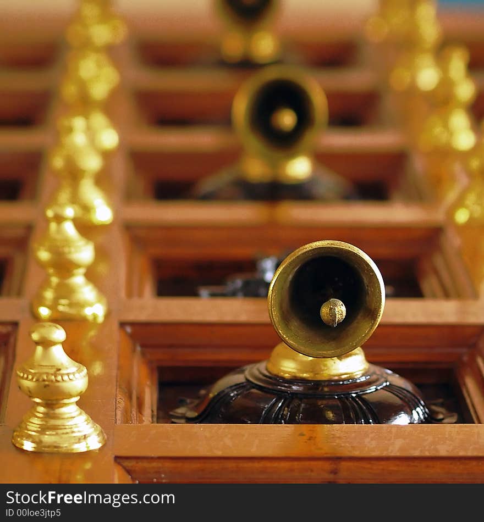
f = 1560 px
how far away is the brass finial near [54, 398] from the camera in this shot
Reply in plain English.

Maybe 754 mm.

What's the bell mouth near [319, 288]'s width? Reply in plain English.

Roughly 60 mm.

real length of the brass finial near [54, 398]? Reply in plain English.

around 64 mm

The dark wooden bell base near [307, 400]: how long? Reply in plain English.

I'd guess 141 mm.

